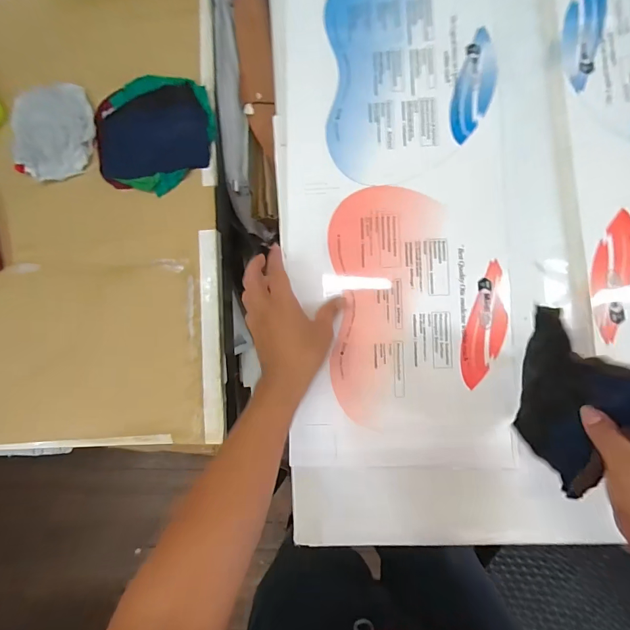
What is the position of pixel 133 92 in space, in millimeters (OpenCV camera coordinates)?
(-281, -344, 574)

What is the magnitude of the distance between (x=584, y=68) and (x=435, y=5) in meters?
0.21

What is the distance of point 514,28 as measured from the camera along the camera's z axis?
485 millimetres

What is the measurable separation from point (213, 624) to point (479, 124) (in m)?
0.59

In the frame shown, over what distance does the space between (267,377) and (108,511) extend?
1.70 m

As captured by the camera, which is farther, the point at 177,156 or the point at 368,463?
the point at 177,156

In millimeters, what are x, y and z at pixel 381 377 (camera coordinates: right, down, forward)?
(82, 78, 462)

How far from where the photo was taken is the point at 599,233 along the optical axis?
1.456 feet

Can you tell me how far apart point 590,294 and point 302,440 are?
1.270 feet

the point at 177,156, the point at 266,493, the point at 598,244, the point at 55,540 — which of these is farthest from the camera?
the point at 55,540

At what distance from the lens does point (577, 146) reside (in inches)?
17.85

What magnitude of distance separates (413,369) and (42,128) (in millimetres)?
665

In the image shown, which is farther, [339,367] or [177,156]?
[177,156]

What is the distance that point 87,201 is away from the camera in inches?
24.11

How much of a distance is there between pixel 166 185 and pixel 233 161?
110 mm

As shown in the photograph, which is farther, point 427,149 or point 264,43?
point 264,43

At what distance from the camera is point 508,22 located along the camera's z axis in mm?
486

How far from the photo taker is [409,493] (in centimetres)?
45.4

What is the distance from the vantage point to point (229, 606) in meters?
0.28

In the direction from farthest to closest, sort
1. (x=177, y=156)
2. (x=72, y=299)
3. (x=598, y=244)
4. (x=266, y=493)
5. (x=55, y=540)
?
(x=55, y=540) > (x=72, y=299) > (x=177, y=156) > (x=598, y=244) > (x=266, y=493)

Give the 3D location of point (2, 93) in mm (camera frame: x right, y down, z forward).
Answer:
(-568, -403, 676)

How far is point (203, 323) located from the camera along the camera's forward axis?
0.54 m

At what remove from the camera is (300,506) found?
0.46 metres
